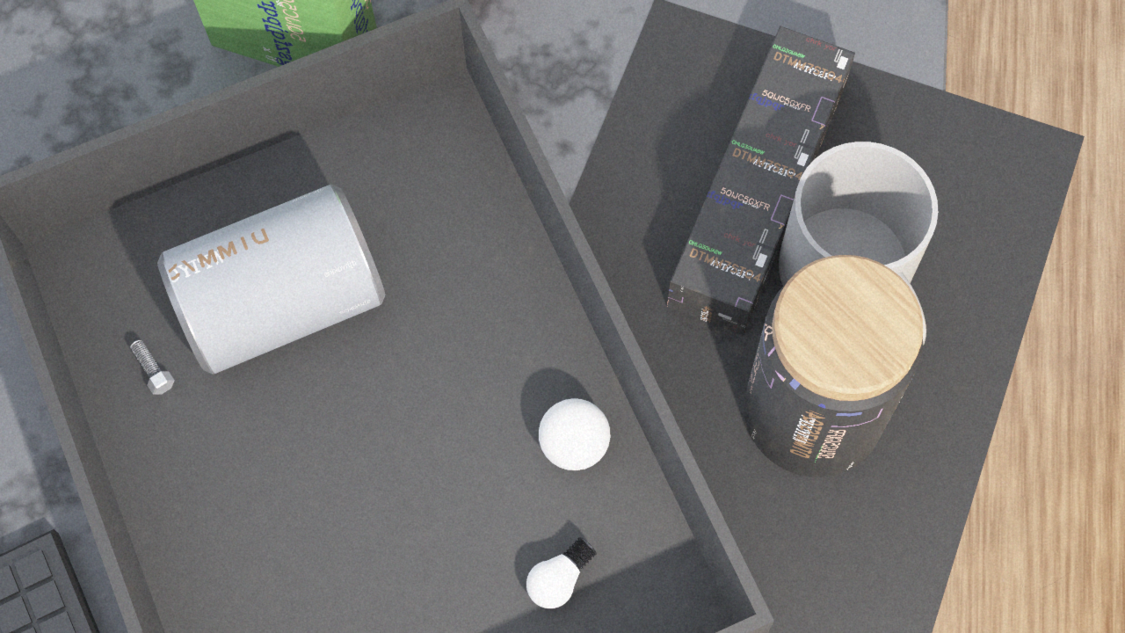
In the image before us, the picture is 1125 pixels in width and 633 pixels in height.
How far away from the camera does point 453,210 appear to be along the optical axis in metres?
1.042

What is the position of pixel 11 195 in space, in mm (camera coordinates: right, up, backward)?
(-310, 68, -984)

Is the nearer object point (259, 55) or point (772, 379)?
point (772, 379)

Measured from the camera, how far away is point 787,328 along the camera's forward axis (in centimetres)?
85.9

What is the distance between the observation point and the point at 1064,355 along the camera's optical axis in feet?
5.568

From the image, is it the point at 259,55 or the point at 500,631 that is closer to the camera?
the point at 500,631

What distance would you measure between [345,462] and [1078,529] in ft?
2.938

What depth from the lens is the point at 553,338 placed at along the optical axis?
3.322 ft

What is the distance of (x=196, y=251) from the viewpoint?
0.960 meters

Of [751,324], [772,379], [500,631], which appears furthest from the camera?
[751,324]

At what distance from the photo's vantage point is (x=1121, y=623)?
1604 mm

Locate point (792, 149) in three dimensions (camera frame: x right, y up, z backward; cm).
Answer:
(13.3, 9.7, -101.3)

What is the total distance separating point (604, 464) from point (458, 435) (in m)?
0.085

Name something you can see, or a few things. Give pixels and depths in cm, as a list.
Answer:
- ball (574, 434): 95.1 cm
- can (271, 279): 95.1 cm

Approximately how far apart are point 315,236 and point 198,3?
18.4 centimetres

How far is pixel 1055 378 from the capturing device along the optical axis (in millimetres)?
1689

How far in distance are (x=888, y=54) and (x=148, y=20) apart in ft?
1.517

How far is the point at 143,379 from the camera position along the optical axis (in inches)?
39.63
